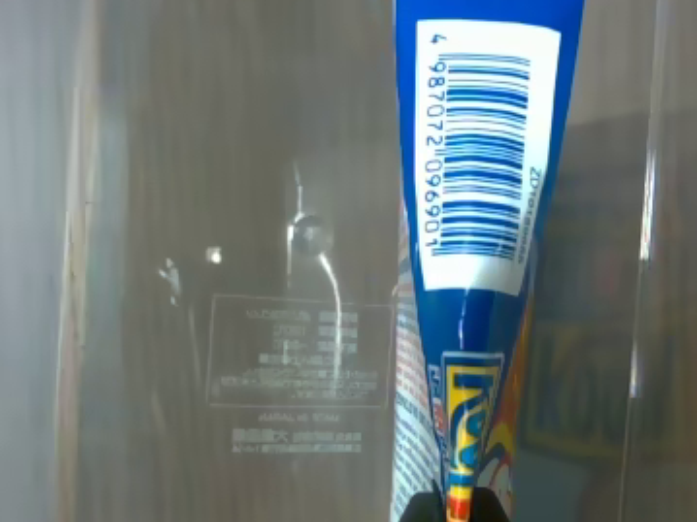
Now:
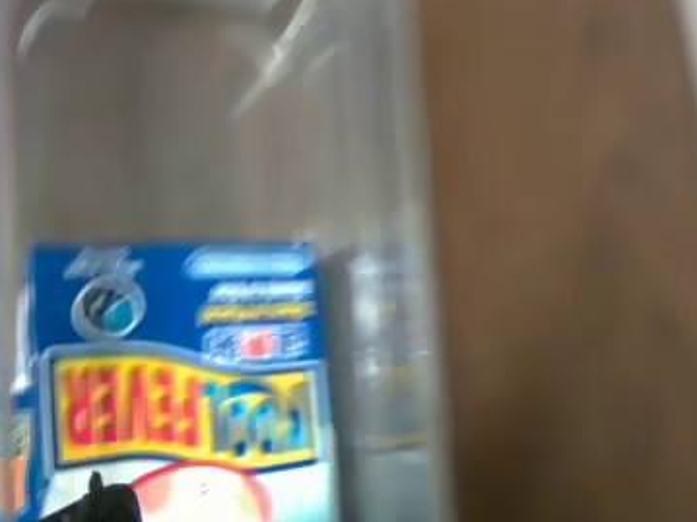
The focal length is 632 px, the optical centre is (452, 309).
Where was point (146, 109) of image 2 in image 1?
out of view
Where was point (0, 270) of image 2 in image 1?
[54, 82]
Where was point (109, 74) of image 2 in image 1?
out of view
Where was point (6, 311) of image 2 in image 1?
[55, 146]
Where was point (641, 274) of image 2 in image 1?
out of view
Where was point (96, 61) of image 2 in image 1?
out of view
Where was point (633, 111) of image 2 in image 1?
out of view
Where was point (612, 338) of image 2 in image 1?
out of view
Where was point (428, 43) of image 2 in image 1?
out of view
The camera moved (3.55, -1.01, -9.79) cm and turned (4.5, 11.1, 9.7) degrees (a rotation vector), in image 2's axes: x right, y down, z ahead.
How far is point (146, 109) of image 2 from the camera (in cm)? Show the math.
Match in image 1: out of view, so can't triangulate
Depth by eye ≈ 26.0 cm
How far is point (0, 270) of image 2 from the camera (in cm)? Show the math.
Match in image 1: (54, 82)
Lens distortion: small
With the camera's turn undone = (54, 82) rotated by (-4.5, -11.1, -9.7) degrees = (-166, 195)
Shift in x = -166 − 0 = -166 px
Pixels from centre = -166 − 452 = -618 px
Depth = (focal length × move right − pixels from centre × move ahead) / shift = (632 × 3.55 − (-618) × (-9.79)) / (-166) = (2243.6 − 6050.22) / (-166) = -3806.62 / (-166) = 22.9 cm
